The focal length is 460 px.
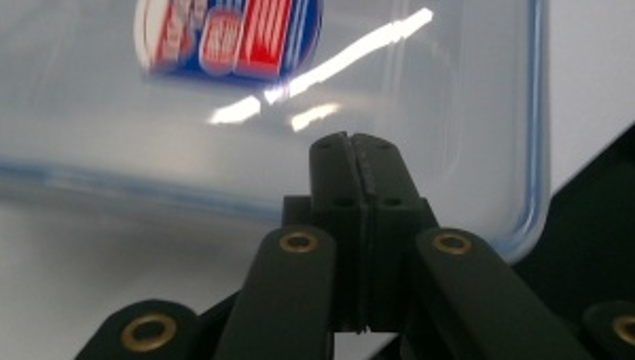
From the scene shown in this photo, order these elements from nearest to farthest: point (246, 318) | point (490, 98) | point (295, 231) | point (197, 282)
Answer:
point (246, 318) < point (295, 231) < point (197, 282) < point (490, 98)

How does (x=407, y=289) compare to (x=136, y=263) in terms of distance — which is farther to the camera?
(x=136, y=263)

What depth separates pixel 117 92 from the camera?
0.195 meters

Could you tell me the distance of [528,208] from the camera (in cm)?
19.6

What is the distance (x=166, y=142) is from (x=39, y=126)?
53mm

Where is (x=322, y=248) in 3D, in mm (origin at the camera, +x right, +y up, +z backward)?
(1, -12, -77)

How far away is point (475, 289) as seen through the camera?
6.6 centimetres

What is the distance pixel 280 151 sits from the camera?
194 mm

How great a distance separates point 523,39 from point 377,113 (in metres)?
0.085

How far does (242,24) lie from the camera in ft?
0.687

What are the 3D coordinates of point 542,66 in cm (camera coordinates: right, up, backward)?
(10.7, 5.4, -21.8)

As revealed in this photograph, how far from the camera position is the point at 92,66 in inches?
7.77

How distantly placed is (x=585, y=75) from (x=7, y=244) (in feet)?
0.868

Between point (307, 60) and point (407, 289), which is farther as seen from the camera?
point (307, 60)

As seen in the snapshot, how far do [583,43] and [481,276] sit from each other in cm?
20.5

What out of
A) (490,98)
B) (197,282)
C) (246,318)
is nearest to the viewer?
(246,318)

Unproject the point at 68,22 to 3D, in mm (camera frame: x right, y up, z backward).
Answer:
(-111, 70, -202)

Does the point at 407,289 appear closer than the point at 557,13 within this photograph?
Yes

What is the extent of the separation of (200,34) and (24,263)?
11.9cm

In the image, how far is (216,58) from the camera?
0.203m

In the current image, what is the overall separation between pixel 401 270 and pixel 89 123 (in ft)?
0.518

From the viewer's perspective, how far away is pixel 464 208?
0.197 meters

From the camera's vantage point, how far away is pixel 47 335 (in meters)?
0.167
